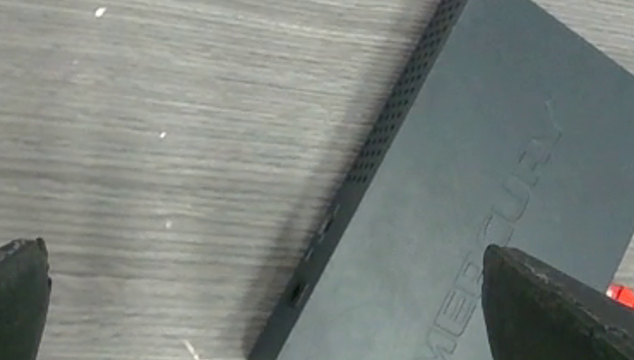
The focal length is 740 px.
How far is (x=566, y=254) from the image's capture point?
0.877 feet

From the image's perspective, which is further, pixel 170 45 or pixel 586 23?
pixel 586 23

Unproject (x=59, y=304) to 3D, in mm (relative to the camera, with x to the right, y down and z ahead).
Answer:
(-84, 40, 235)

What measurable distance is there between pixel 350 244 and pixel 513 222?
2.39 inches

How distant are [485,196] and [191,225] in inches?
3.96

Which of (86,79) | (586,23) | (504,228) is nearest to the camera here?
(86,79)

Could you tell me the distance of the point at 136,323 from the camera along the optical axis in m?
0.243

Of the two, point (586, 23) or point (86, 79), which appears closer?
point (86, 79)

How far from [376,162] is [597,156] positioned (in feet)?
0.278

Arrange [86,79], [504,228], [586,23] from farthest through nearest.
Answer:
[586,23] > [504,228] > [86,79]

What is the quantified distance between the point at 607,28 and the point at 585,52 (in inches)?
1.56

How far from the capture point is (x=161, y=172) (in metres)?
0.246

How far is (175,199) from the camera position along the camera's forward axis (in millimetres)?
247

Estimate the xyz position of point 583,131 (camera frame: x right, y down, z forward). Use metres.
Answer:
(0.095, -0.018, 0.269)

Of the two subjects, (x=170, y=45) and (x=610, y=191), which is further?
(x=610, y=191)

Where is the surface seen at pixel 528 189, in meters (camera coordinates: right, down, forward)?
(0.073, 0.003, 0.262)

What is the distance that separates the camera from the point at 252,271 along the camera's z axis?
0.838 ft

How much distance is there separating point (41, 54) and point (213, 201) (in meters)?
0.074

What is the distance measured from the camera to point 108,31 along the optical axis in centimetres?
24.0

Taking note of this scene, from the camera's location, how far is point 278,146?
0.258 m

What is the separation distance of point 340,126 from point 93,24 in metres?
0.091

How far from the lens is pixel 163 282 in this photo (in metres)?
0.246

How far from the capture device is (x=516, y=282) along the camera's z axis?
0.423 feet
